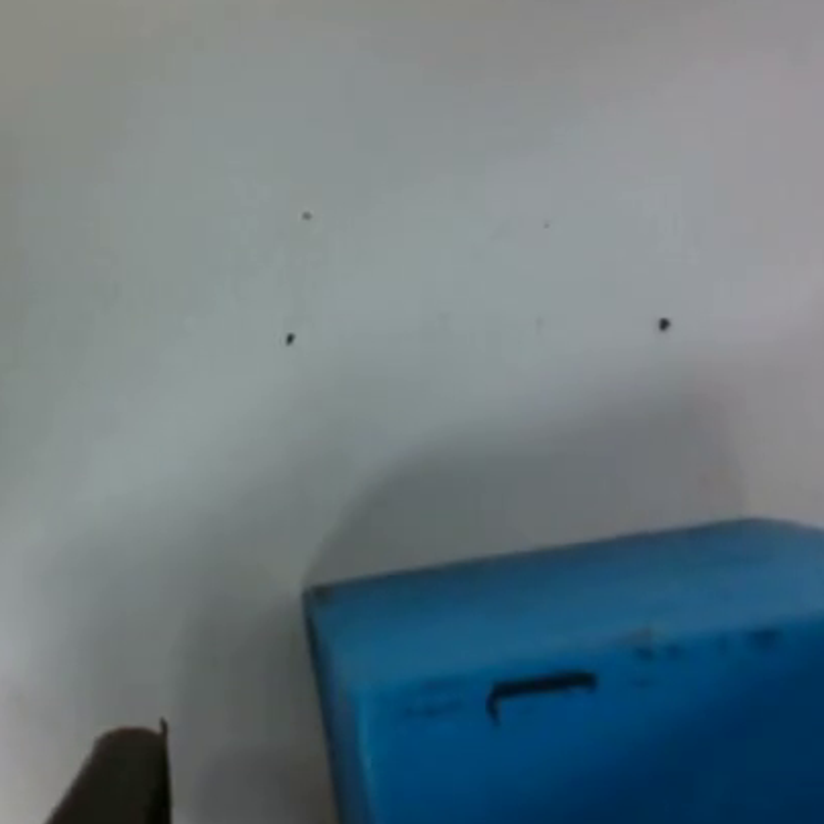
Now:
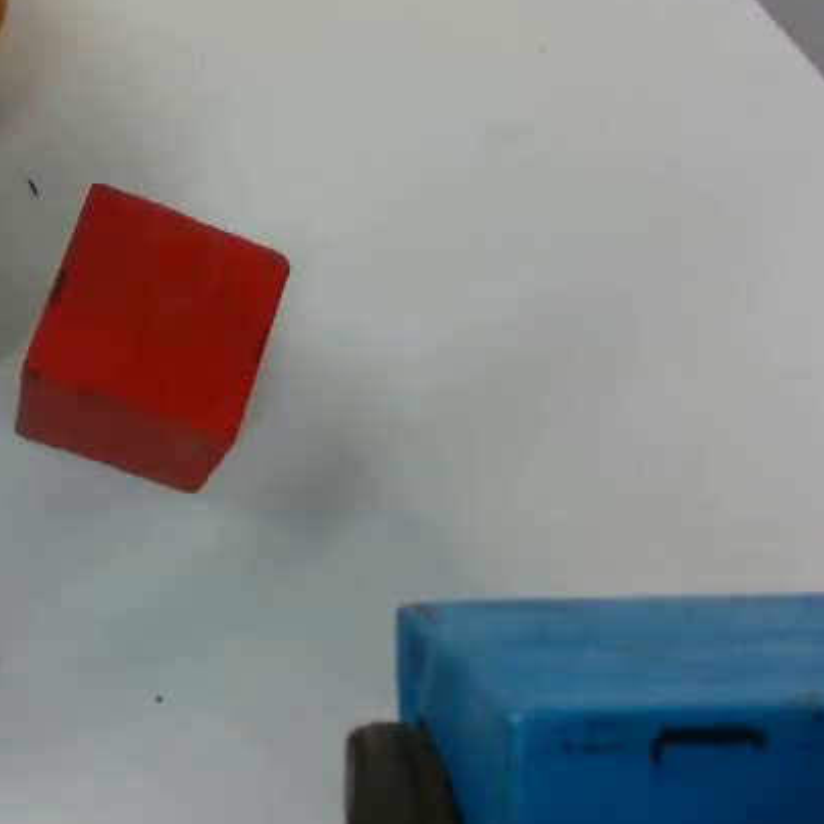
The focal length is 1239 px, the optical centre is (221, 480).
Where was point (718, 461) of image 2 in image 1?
out of view
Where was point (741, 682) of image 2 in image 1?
on the gripper
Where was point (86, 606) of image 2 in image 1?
[475, 124]
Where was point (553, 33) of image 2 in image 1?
out of view
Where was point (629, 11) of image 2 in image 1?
out of view
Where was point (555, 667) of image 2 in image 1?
on the gripper
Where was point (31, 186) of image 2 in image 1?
out of view
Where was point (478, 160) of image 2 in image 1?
out of view
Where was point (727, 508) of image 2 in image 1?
out of view
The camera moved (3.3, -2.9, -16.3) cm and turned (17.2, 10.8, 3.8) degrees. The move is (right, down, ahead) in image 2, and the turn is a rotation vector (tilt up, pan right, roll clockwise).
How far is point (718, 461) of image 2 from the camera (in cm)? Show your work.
Same point in image 1: out of view, so can't triangulate
Depth ~ 36.0 cm
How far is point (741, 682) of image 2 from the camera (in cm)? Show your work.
Same point in image 1: it moves with the camera, so can't triangulate
Depth ~ 9.4 cm
